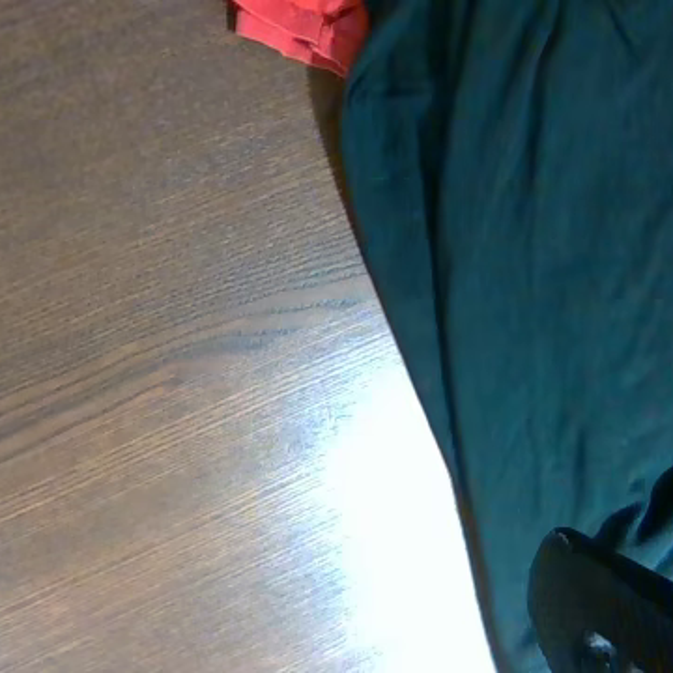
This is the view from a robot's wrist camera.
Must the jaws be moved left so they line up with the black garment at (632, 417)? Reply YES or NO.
NO

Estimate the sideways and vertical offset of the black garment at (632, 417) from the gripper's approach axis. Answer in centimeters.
21 right, 11 down

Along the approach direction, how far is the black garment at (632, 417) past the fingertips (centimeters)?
22

